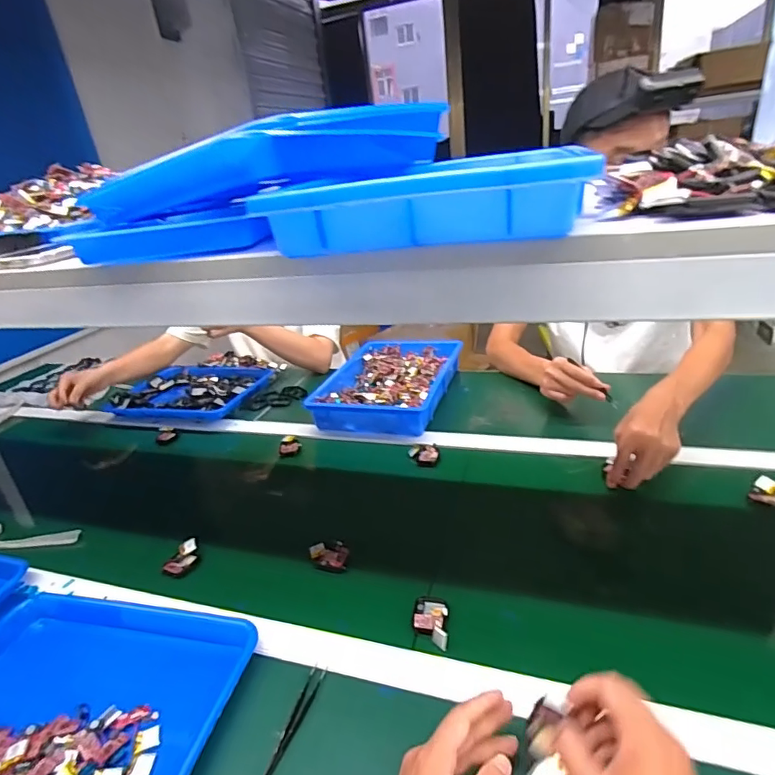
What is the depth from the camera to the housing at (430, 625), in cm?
55.2
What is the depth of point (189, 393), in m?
1.12
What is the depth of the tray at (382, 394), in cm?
108.7
